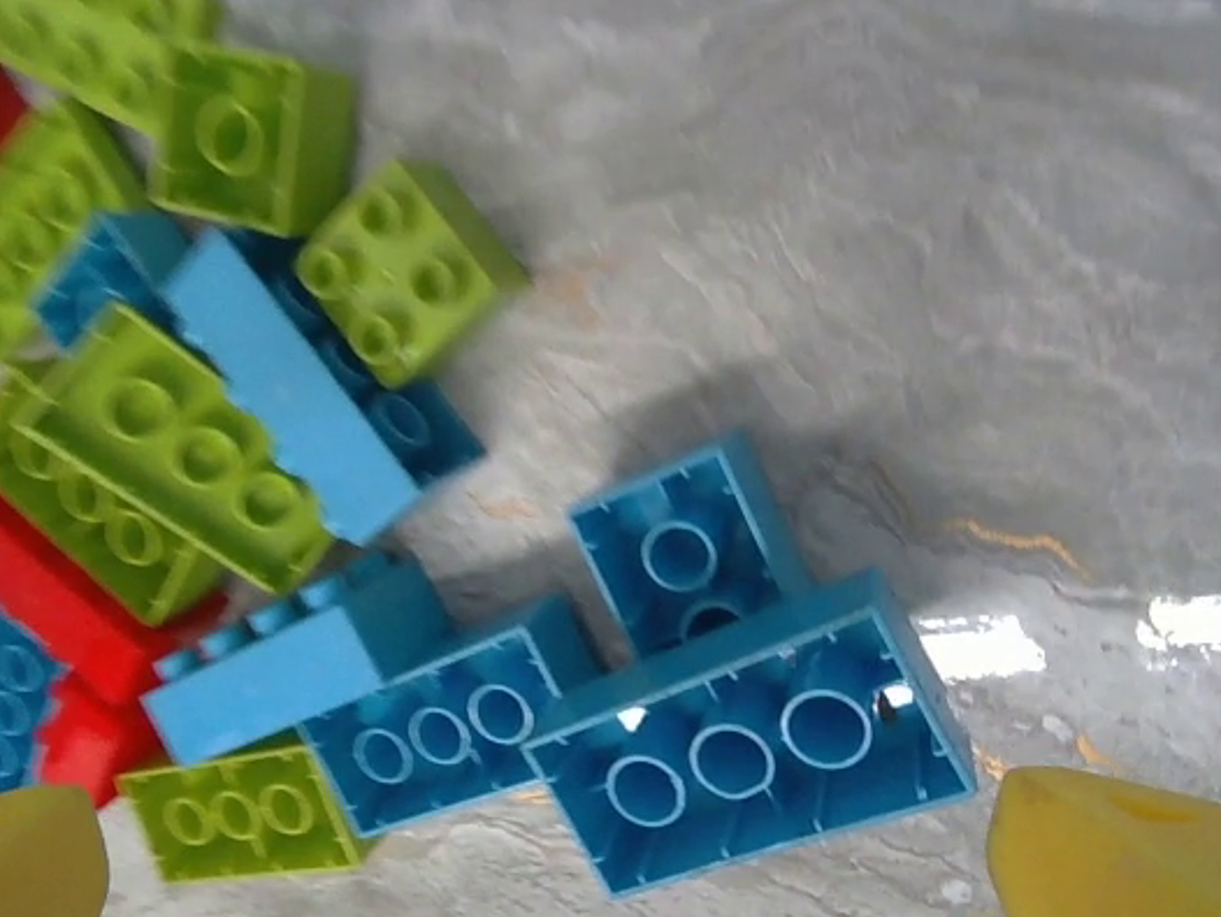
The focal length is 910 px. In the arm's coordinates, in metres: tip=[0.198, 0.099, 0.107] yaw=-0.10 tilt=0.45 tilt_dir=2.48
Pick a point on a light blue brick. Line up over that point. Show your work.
Light blue brick: pixel (690, 546)
Where the gripper would land: (705, 593)
Offset right in the picture ≈ -0.004 m
Offset up in the picture ≈ 0.007 m
Picture right, in the arm's axes = (cos(yaw), sin(yaw)) = (cos(-0.10), sin(-0.10)) = (0.995, -0.100)
Picture up, in the arm's axes = (-sin(yaw), cos(yaw)) = (0.100, 0.995)
Move = offset right · picture right + offset up · picture up = -0.004 · (0.995, -0.100) + 0.007 · (0.100, 0.995) = (-0.003, 0.007) m
Target = tip + move = (0.198, 0.099) + (-0.003, 0.007) = (0.195, 0.106) m
Distance to move = √((-0.003)² + 0.007²) = 0.008 m
Lined up already (within 0.02 m)? 0.008 < 0.02, so yes
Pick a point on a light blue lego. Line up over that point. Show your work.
Light blue lego: pixel (326, 648)
Where the gripper would land: (705, 593)
Offset right in the picture ≈ -0.074 m
Offset up in the picture ≈ -0.016 m
Picture right, in the arm's axes = (cos(yaw), sin(yaw)) = (cos(-0.10), sin(-0.10)) = (0.995, -0.100)
Picture up, in the arm's axes = (-sin(yaw), cos(yaw)) = (0.100, 0.995)
Move = offset right · picture right + offset up · picture up = -0.074 · (0.995, -0.100) + (-0.016) · (0.100, 0.995) = (-0.075, -0.009) m
Target = tip + move = (0.198, 0.099) + (-0.075, -0.009) = (0.123, 0.090) m
Distance to move = √((-0.075)² + (-0.009)²) = 0.076 m
Lined up already (within 0.02 m)? 0.076 ≥ 0.02, so no
